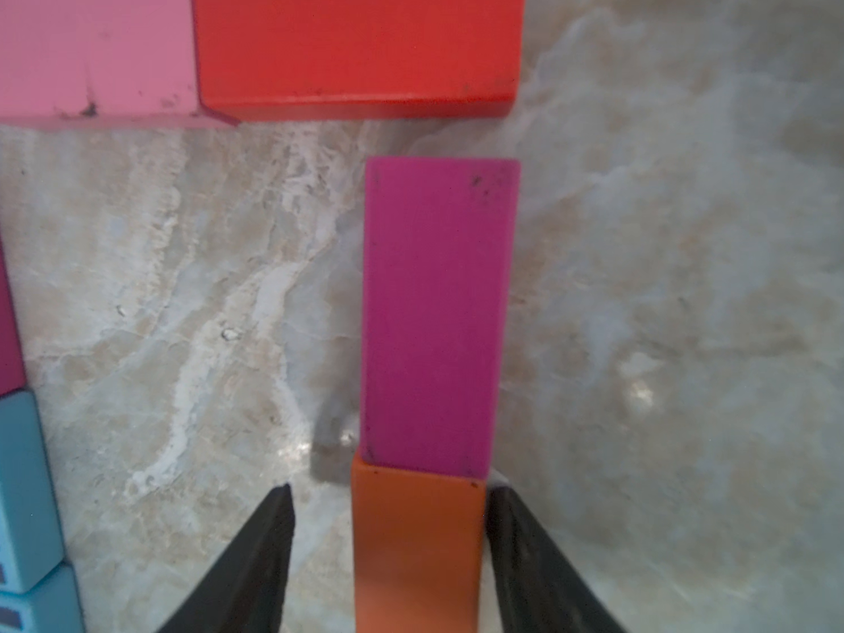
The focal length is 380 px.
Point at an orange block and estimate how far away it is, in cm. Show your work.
Pixel: (416, 546)
Edges: (353, 542), (482, 542)
Size in pixels = 482 - 353 = 129 px
Physical size ~ 3.0 cm
Depth = focal length * physical size / size in pixels = 380 * 3.0 / 129 = 8.8 cm
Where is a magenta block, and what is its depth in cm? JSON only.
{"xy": [437, 316], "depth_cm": 7.7}
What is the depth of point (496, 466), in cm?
9.8
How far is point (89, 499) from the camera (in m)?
0.12
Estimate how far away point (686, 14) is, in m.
0.07
